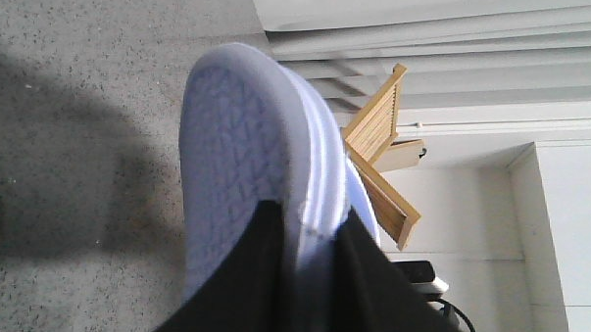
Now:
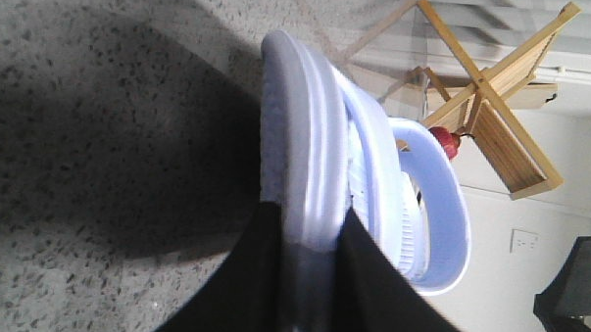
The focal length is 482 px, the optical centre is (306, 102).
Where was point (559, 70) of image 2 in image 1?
[417, 125]
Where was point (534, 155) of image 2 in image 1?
[394, 197]
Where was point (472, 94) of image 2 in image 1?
hidden
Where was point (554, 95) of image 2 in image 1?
[424, 150]
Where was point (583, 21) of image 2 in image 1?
[419, 79]
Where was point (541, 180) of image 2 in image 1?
[406, 220]
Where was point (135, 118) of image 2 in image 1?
out of view
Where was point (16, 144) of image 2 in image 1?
out of view
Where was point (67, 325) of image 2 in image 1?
out of view
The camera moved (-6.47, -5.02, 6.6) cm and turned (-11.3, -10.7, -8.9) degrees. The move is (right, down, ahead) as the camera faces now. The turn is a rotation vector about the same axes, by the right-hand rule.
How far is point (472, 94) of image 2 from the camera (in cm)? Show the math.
In image 1: hidden, so can't triangulate
Depth by eye ~ 90.2 cm
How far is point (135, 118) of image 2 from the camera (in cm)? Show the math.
In image 1: out of view, so can't triangulate
Depth by eye ~ 15.8 cm
